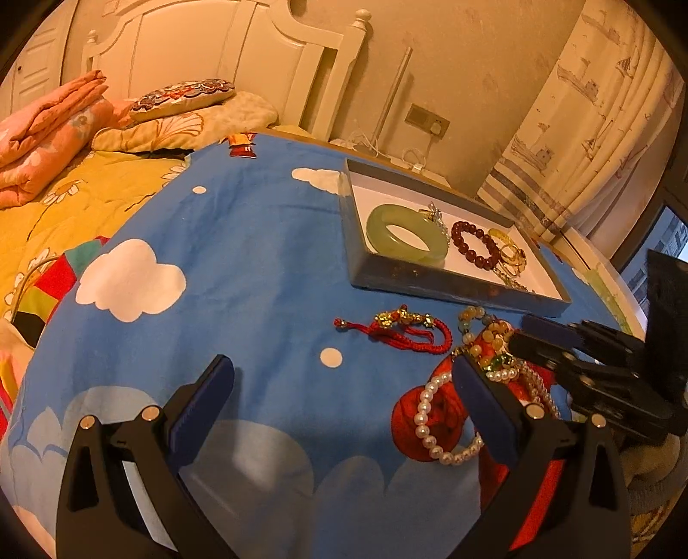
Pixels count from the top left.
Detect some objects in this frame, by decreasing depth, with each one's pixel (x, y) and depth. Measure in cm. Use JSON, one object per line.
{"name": "patterned pillow", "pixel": [182, 97], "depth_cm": 52.3}
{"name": "dark red bead bracelet", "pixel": [459, 227], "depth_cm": 29.4}
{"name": "green jade bangle", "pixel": [385, 243], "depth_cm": 21.0}
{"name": "gray jewelry box", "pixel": [368, 269], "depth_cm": 17.6}
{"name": "red braided bracelet", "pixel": [389, 328], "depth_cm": 17.1}
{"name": "white pearl bracelet", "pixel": [436, 452], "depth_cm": 11.5}

